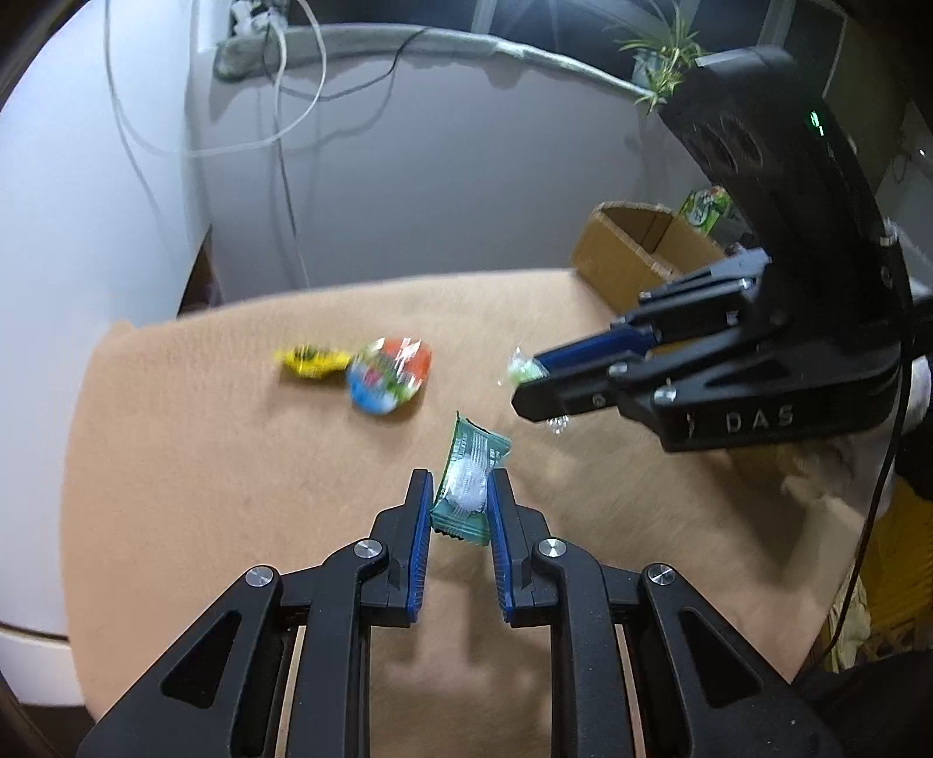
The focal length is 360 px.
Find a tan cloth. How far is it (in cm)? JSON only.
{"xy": [209, 464], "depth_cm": 15.2}
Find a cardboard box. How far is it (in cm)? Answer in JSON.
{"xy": [630, 248], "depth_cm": 23.3}
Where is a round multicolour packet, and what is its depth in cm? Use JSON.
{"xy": [386, 372], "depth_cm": 18.4}
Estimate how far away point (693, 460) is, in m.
0.211
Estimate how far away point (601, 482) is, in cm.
19.0
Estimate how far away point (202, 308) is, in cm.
50.7
